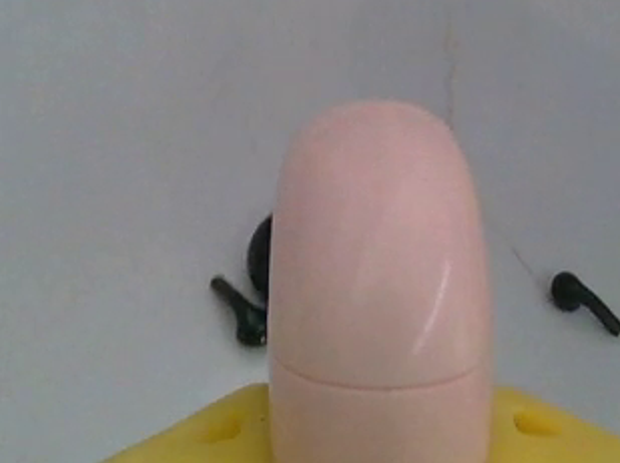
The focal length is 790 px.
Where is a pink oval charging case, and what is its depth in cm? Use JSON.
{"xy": [382, 327], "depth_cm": 6.4}
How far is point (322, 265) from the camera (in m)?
0.07
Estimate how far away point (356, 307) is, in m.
0.07
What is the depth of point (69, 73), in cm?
34.2
